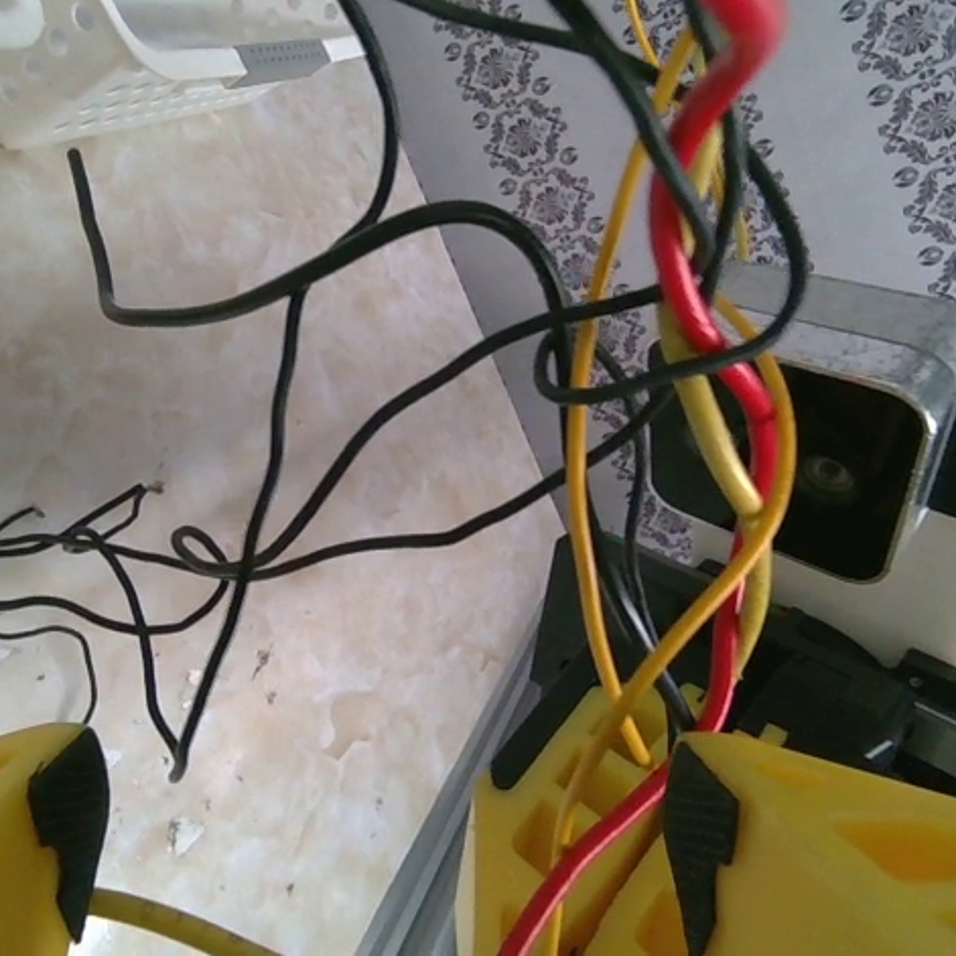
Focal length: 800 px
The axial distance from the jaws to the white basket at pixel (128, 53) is 22 cm.
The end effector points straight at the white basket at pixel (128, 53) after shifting 8 cm to the left and 8 cm up.
